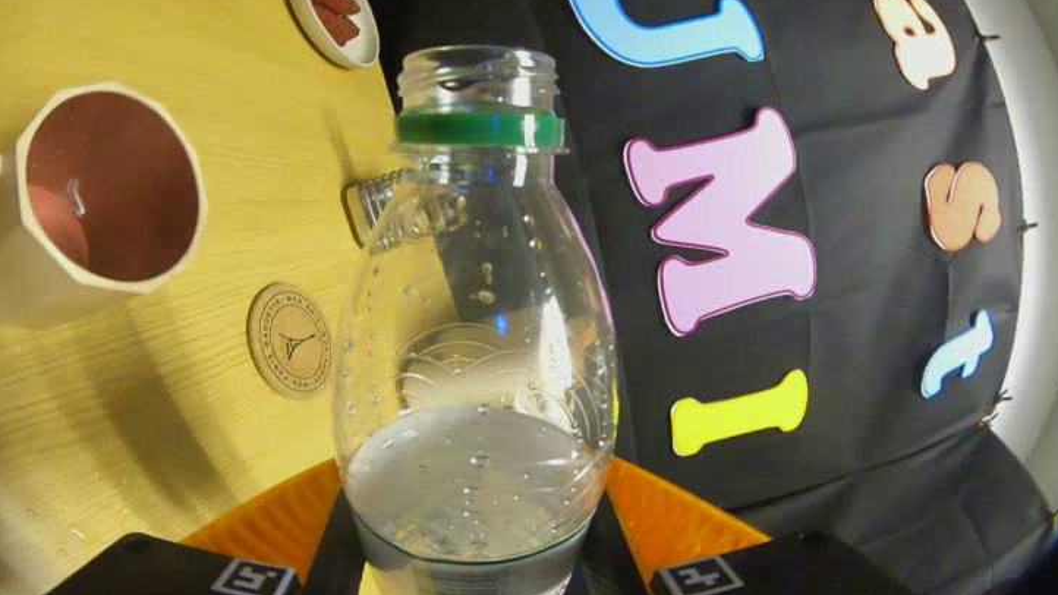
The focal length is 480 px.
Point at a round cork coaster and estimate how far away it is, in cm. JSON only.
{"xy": [287, 340], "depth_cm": 31.7}
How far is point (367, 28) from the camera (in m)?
0.644
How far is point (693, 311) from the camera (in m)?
0.698
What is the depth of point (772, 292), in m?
0.669
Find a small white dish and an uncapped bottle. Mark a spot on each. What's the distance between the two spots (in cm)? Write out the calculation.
Small white dish: pixel (331, 6), depth ≈ 55.4 cm
Uncapped bottle: pixel (476, 340), depth ≈ 8.5 cm
Gap in the image plane ≈ 45.7 cm
Depth gap = 55.4 - 8.5 = 46.9 cm
Distance = √(gap in the image plane² + depth gap²) = √(45.7² + 46.9²) = 65.5 cm
